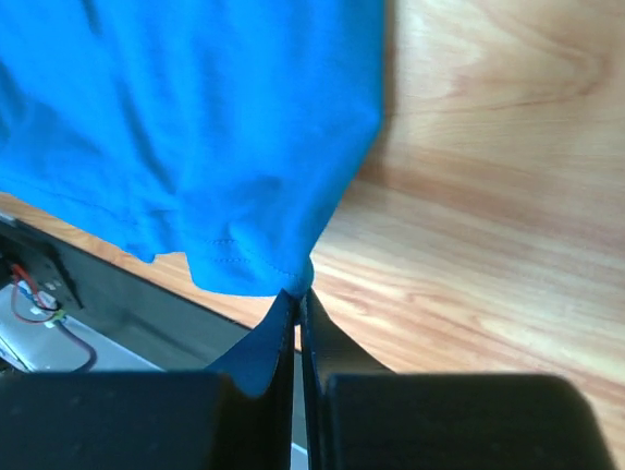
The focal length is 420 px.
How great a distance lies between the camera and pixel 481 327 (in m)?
0.15

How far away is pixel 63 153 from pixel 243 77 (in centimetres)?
12.3

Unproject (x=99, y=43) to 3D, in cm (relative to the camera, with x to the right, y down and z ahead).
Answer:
(-7.9, -7.1, 15.3)

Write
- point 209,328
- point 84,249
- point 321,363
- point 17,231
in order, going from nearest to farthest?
point 321,363 < point 209,328 < point 84,249 < point 17,231

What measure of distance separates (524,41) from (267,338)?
0.09m

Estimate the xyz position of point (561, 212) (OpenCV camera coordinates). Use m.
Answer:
(0.067, -0.006, 0.115)

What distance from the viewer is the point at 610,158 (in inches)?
4.00

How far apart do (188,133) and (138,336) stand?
24.4 centimetres

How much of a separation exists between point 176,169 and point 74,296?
25.1cm

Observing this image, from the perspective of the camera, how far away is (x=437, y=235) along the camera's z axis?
14.0 cm

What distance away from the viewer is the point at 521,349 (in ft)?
0.50

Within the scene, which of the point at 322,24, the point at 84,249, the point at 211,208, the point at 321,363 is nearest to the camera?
the point at 321,363

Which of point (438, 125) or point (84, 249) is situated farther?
point (84, 249)

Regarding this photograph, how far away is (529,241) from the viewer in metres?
0.12

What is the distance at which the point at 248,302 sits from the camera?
0.756 feet

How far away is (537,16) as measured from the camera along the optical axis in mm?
92

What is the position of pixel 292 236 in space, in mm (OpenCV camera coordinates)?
(-7, 0, 142)

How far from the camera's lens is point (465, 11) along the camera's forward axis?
0.10 meters

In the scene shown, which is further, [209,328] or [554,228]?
[209,328]

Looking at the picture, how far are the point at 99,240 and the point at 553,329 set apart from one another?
266 millimetres

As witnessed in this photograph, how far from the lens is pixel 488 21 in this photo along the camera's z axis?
0.10 m

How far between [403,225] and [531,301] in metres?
0.05

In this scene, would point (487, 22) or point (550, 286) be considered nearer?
point (487, 22)
